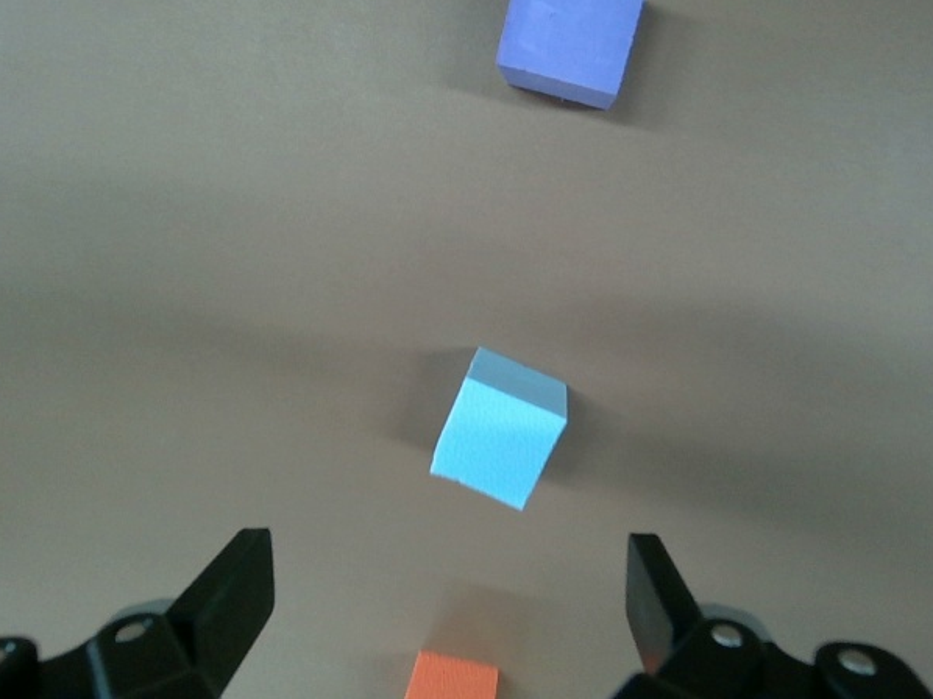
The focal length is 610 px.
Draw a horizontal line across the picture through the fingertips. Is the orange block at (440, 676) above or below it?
Below
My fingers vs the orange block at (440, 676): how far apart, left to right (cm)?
Left 2.6 cm
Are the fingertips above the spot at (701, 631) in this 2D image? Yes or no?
Yes
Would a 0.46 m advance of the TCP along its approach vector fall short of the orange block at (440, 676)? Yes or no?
No
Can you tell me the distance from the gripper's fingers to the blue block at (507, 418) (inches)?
Approx. 6.5 in
